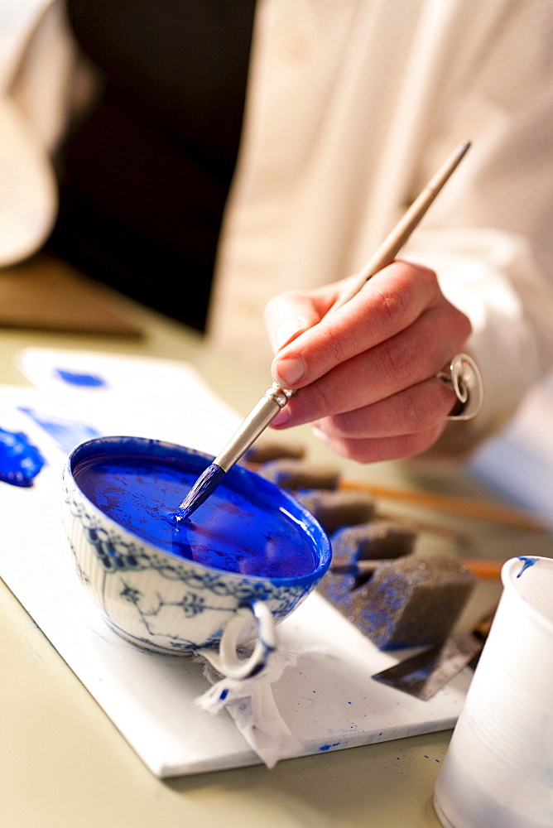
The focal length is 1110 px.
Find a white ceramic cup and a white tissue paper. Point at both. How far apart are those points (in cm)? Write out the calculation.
White ceramic cup: at (180, 583), depth ≈ 30.6 cm
White tissue paper: at (254, 705), depth ≈ 33.0 cm
Difference in the image plane ≈ 4.5 cm
Depth difference = 33.0 - 30.6 = 2.4 cm
Distance = √(difference in the image plane² + depth difference²) = √(4.5² + 2.4²) = 5.1 cm
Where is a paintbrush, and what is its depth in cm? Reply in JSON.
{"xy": [284, 396], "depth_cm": 38.3}
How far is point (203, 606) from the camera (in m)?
0.309
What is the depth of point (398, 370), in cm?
42.0
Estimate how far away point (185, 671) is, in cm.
34.0
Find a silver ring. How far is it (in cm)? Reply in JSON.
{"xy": [464, 387], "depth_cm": 44.5}
